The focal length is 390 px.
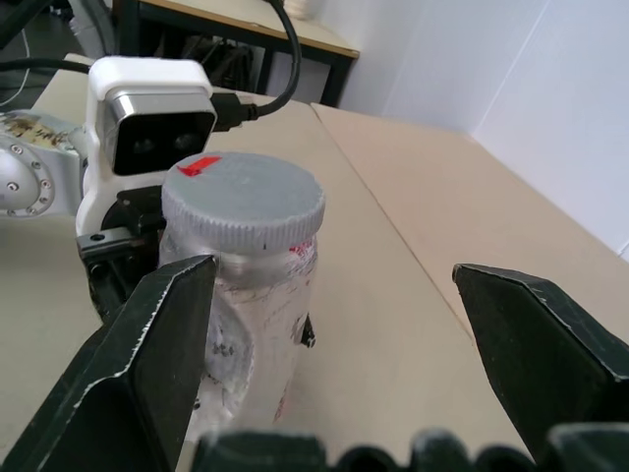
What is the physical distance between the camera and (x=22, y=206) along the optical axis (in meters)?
0.226

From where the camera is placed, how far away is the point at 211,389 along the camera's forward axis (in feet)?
0.472

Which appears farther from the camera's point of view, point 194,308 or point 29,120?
point 29,120

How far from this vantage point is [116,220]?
0.174m

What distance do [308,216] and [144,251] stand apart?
82 millimetres

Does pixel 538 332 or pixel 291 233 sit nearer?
pixel 538 332

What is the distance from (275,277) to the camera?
0.408ft

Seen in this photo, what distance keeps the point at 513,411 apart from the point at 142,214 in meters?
0.146

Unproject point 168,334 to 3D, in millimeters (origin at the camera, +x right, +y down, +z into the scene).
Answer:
(-24, 18, 68)

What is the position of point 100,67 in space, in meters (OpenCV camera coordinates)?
(-0.077, -0.063, 0.145)

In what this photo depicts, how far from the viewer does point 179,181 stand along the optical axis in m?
0.132

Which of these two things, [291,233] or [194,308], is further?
[291,233]

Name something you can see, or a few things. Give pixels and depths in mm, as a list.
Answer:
- grey lid (243, 202): 123 mm

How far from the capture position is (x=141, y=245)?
0.534 ft

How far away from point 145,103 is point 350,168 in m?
0.460

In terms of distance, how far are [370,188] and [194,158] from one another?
1.375 ft

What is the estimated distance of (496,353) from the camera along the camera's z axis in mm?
83

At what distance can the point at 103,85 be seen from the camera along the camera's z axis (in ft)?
0.464
